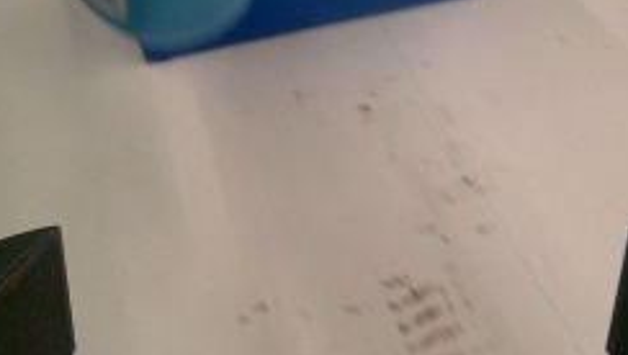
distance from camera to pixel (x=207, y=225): 0.292 m
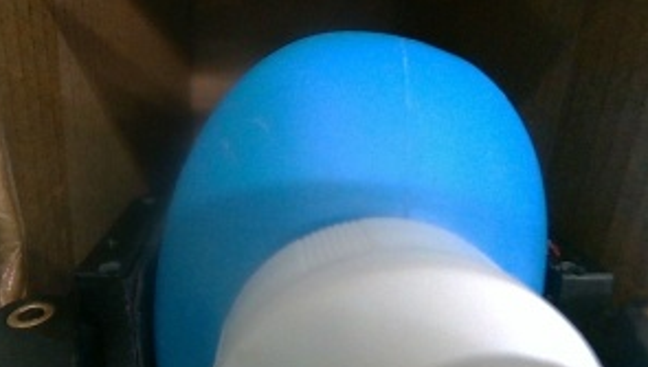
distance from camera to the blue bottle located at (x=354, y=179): 0.073 m
